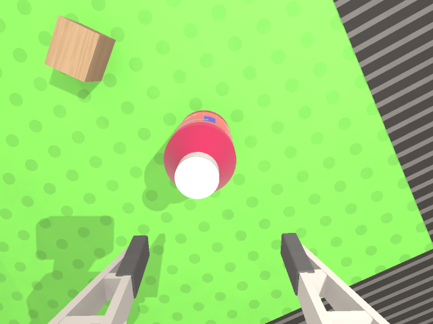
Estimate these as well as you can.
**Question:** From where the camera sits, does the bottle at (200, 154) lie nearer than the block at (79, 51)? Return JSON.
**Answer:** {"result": true}

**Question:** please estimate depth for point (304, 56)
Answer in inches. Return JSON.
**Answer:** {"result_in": 12.2}

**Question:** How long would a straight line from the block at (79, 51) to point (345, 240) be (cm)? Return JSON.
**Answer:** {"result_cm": 35.8}

